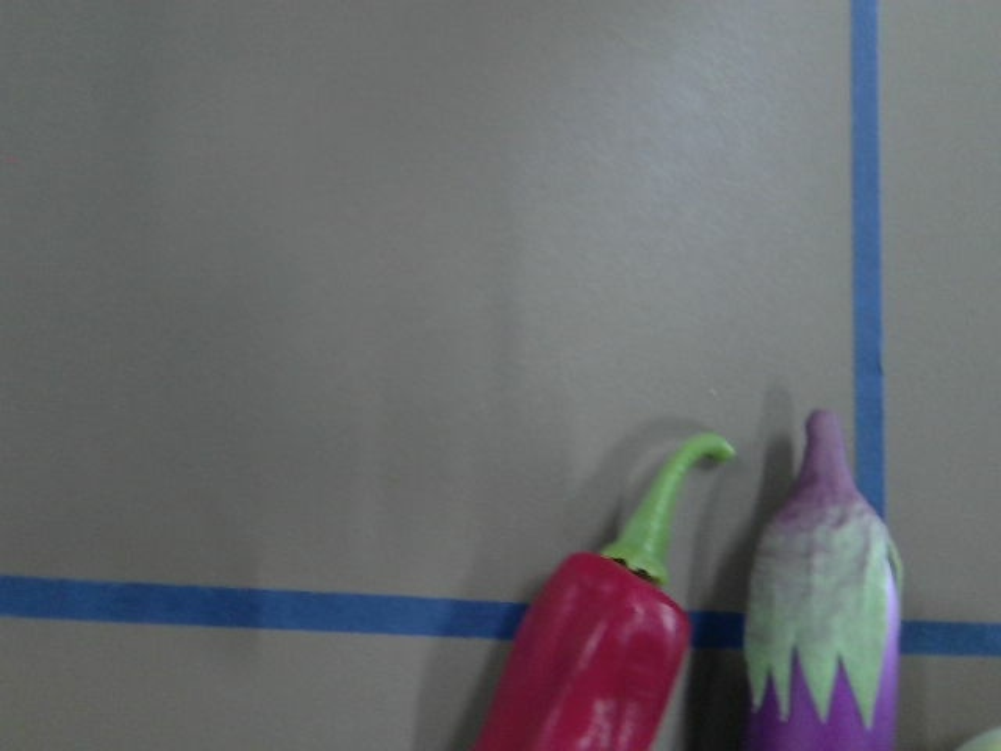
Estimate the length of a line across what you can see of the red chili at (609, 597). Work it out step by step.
Real size ≈ 3.5 cm
Opposite edges: (553, 576), (689, 628)
Size in pixels = √((689 - 553)² + (628 - 576)²) = 146 px
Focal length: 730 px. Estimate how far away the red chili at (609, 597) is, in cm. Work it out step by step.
Distance from the camera = focal length × real size / size in pixels = 730 × 3.5 / 146 = 17.5 cm
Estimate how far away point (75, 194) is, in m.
0.195
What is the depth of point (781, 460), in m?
0.217
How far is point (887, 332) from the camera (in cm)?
22.9
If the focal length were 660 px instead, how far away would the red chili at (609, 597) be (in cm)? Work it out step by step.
Distance from the camera = focal length × real size / size in pixels = 660 × 3.5 / 146 = 15.8 cm
